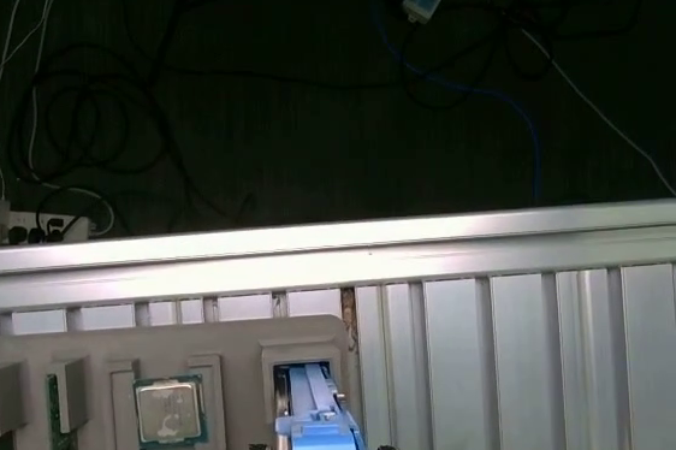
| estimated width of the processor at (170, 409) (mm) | 36 |
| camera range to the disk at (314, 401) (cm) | 17.8 |
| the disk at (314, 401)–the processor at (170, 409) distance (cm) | 10.9 |
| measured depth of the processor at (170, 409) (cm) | 25.5 |
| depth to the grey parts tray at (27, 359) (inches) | 10.4 |
